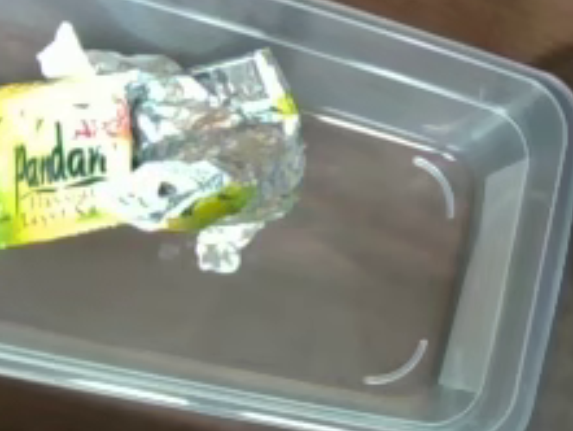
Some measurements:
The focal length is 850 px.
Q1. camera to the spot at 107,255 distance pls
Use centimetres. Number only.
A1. 35.8

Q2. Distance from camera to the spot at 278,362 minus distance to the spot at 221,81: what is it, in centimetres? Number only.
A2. 5.3

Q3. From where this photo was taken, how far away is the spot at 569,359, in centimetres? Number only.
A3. 35.9

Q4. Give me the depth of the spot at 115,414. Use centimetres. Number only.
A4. 35.0

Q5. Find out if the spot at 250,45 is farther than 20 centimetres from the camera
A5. yes

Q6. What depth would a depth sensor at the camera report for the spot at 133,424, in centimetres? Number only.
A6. 34.9

